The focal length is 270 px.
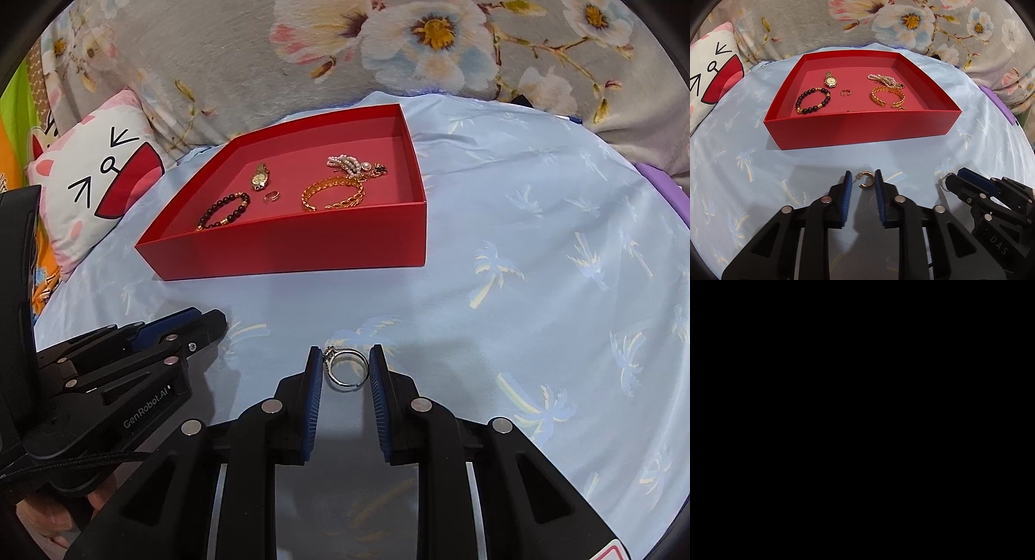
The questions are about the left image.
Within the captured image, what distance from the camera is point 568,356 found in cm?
10.7

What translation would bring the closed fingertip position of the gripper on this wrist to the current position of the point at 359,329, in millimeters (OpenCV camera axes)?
(6, -14, 20)

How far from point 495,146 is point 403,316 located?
25.8 centimetres

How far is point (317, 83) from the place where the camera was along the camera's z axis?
0.367 meters

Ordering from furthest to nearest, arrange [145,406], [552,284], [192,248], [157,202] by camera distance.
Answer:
[157,202], [192,248], [552,284], [145,406]

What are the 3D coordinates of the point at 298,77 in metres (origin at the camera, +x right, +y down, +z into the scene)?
(-0.085, -0.376, 0.356)

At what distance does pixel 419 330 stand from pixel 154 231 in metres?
0.248

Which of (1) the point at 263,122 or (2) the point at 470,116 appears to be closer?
(2) the point at 470,116

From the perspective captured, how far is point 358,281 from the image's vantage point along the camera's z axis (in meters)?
0.172

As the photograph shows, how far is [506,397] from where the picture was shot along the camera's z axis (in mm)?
106

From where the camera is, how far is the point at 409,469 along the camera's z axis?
9.6 cm

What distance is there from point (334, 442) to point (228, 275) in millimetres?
151

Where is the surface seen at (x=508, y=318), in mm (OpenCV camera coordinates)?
(93, 16, 132)

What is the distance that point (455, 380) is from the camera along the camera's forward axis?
4.67 inches

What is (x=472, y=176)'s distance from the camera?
0.223 metres

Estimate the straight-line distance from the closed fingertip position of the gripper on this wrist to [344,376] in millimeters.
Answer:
9

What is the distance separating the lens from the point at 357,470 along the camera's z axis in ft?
0.330

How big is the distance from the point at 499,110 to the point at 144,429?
19.16 inches

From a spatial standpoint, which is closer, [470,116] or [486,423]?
[486,423]

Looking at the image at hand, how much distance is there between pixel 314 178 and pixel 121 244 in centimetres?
34.0

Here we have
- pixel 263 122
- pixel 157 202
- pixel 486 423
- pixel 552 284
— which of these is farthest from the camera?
pixel 263 122

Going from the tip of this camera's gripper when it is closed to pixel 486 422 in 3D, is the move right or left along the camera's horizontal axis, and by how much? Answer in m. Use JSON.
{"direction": "right", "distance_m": 0.064}

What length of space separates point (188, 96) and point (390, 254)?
561 millimetres

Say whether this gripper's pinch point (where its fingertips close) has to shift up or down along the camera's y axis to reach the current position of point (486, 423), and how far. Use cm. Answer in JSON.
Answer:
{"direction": "down", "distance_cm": 2.6}

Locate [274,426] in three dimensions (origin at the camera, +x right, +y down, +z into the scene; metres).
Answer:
(-0.022, 0.042, 0.072)

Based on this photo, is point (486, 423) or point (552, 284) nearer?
point (486, 423)

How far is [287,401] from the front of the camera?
8.4 cm
